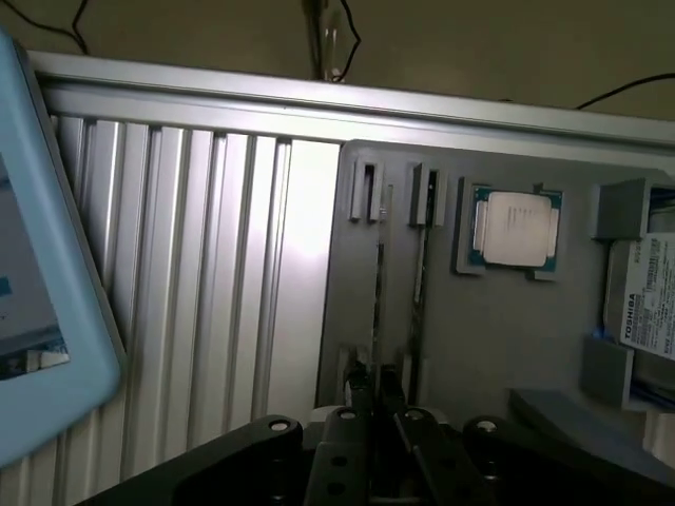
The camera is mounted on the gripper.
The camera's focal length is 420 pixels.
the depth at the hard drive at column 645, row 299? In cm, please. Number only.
21.5
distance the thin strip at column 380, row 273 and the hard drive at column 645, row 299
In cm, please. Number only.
14.1
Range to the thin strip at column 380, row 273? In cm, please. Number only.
25.0
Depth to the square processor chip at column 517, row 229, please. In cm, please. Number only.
23.9
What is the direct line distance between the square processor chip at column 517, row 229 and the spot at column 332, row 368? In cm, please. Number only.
13.6
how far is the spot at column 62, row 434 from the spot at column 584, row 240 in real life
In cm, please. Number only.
34.5
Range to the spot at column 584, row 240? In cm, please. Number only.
25.4
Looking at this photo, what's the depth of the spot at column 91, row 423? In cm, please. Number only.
25.6
